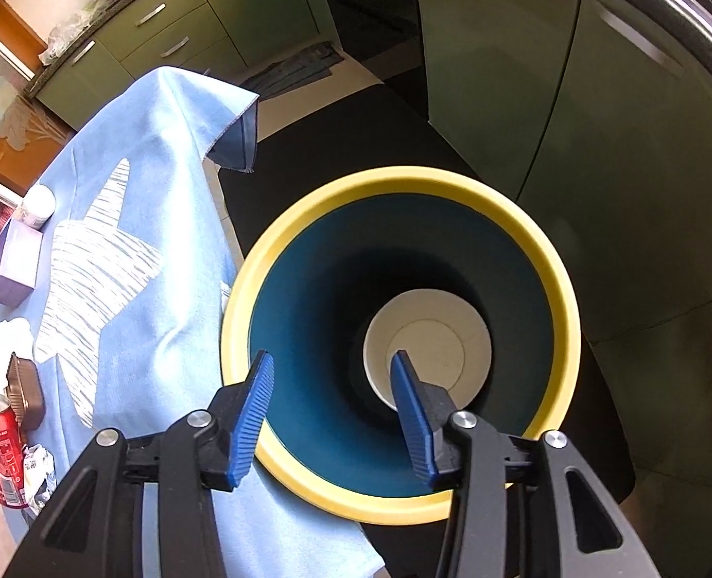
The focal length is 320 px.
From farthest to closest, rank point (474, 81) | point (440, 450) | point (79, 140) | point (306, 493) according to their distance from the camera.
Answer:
1. point (474, 81)
2. point (79, 140)
3. point (306, 493)
4. point (440, 450)

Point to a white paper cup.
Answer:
(437, 336)

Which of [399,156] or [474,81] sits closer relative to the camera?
[474,81]

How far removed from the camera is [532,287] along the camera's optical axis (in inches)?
7.81

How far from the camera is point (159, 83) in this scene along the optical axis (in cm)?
22.8

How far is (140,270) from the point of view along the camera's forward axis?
7.30 inches

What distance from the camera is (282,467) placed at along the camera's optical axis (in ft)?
0.540

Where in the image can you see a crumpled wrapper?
(36,465)

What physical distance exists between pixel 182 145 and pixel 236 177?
0.981 meters

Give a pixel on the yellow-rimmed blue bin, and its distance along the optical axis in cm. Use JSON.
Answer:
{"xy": [283, 232], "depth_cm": 22.7}

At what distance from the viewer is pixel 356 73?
3.715 ft

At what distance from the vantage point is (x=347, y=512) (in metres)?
0.151

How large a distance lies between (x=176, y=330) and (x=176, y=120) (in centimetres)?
19.6

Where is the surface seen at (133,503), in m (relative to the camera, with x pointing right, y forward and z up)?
(-0.054, 0.051, -0.055)

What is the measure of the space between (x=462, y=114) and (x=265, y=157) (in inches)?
28.72

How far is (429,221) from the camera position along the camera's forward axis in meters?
0.244

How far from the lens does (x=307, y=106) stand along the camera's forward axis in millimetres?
1127

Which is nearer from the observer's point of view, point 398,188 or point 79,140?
point 398,188

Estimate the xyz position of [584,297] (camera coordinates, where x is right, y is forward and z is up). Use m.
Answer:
(0.540, 0.605, -0.022)

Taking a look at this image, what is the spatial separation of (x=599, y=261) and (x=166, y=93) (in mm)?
738
